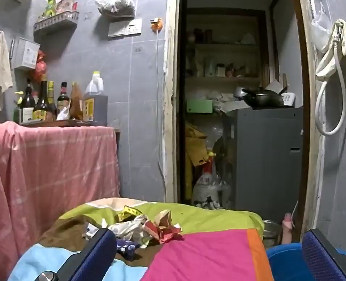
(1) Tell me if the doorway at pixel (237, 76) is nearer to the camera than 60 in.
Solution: No.
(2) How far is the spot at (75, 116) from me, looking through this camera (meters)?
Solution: 0.891 m or so.
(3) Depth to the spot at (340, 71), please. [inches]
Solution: Looks like 28.2 in.
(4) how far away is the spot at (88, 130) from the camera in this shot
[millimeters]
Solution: About 714 mm.
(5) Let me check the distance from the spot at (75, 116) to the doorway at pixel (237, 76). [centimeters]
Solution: Best guess: 175.6 cm.
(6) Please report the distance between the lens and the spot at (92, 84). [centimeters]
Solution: The depth is 89.8 cm.
